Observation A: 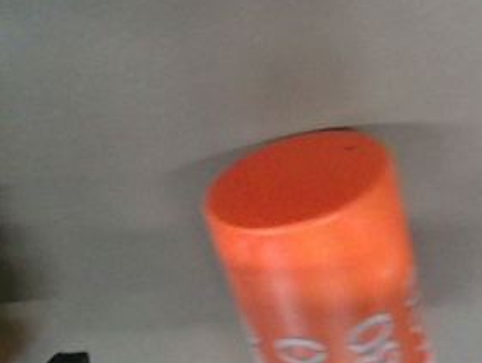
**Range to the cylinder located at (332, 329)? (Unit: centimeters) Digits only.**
15.4

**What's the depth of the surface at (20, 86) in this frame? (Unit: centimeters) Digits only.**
18.0

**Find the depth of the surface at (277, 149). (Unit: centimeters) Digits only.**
17.5

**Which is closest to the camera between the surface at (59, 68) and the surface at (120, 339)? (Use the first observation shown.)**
surface at (59, 68)

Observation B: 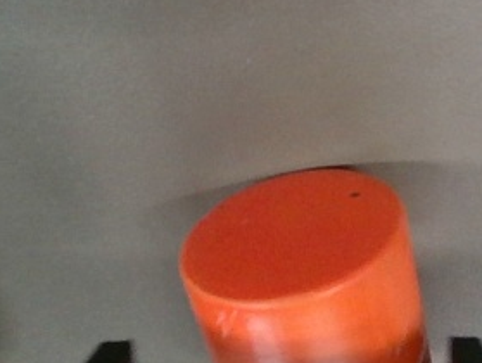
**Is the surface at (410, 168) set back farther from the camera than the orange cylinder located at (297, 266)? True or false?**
true

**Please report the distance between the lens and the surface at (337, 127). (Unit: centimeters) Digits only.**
14.7

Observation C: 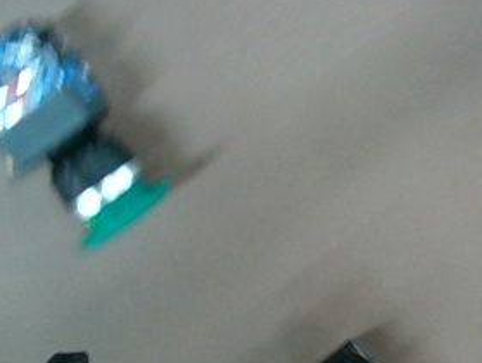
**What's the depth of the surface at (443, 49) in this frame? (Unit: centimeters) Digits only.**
24.8

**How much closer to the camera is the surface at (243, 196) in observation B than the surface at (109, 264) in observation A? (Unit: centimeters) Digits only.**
5.6

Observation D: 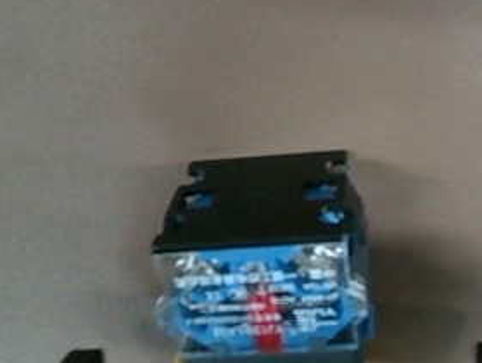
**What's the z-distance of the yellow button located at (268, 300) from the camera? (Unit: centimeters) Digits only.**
11.8

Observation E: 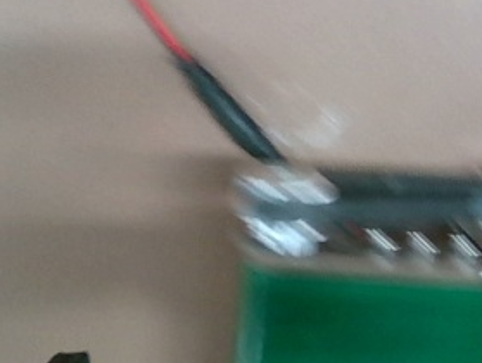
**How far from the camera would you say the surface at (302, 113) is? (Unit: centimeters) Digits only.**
27.0

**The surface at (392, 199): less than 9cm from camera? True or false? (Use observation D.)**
false

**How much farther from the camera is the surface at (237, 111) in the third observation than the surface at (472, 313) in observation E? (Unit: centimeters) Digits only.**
4.3

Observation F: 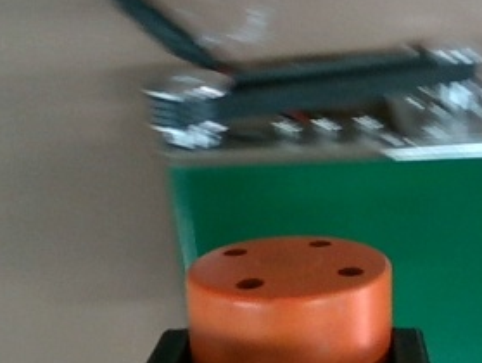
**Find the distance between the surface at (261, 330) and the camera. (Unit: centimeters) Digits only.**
12.8

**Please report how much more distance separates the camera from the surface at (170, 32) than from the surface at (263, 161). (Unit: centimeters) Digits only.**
4.8

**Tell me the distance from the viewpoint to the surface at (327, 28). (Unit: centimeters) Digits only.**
28.2

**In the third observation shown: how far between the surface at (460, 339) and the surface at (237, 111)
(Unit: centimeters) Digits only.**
13.7

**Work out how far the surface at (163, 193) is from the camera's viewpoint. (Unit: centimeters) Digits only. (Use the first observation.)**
19.2

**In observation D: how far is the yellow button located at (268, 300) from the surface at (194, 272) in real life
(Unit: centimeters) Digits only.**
1.4

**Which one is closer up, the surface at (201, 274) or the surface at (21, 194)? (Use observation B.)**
surface at (201, 274)

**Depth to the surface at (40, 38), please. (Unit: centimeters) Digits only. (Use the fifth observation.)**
26.1

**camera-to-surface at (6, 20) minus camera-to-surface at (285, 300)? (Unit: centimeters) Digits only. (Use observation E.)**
4.1

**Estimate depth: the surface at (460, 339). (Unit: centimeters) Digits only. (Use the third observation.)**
28.5

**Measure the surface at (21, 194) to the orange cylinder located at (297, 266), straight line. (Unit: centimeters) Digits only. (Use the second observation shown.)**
7.3

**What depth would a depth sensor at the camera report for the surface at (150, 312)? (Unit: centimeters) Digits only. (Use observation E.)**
29.3

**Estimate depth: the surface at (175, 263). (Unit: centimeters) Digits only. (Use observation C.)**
28.2

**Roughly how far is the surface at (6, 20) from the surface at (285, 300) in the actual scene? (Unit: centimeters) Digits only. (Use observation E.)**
14.7

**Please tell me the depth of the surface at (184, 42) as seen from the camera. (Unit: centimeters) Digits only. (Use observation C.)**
25.5

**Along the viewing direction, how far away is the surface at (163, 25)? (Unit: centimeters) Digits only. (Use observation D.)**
12.1

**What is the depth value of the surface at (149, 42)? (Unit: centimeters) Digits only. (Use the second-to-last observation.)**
26.1

